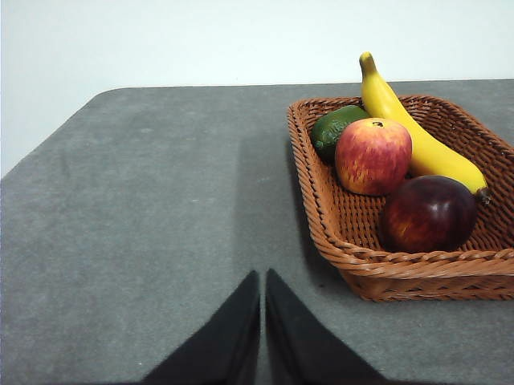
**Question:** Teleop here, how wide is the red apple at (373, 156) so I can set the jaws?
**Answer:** Around 0.066 metres across.

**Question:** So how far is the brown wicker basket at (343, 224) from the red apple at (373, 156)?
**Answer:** It's about 0.065 metres.

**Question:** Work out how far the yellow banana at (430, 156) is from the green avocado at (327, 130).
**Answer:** It comes to 0.103 metres.

